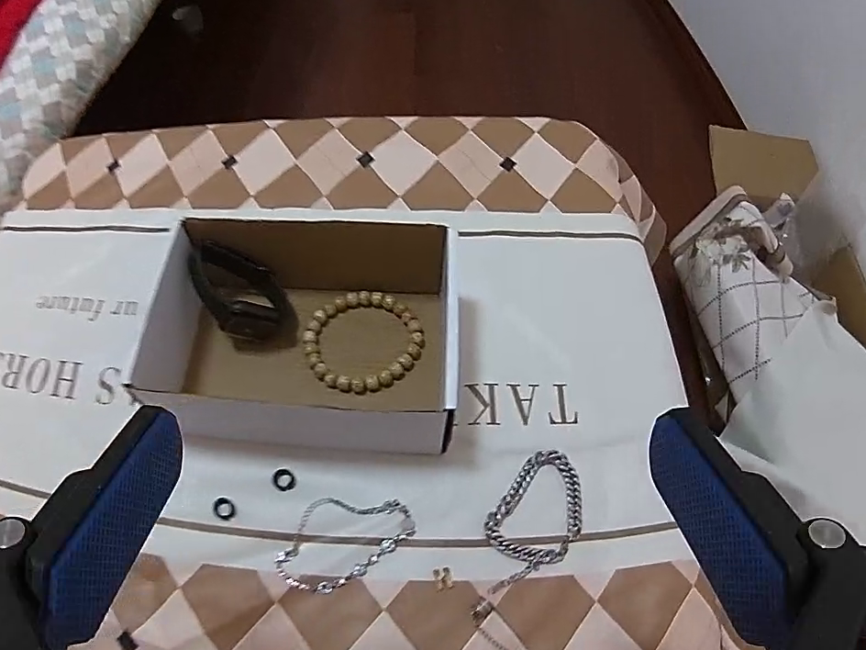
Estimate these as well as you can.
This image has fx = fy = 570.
Sorting detections by x ascending, would the cardboard box at (181, 348) come before or after an object sitting exactly at the image centre? Return JSON.
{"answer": "before"}
Drag the black smartwatch at (237, 315) horizontally toward the nearest side edge of the frame. Which of its sides is at the back, left or right? Return JSON.
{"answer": "right"}
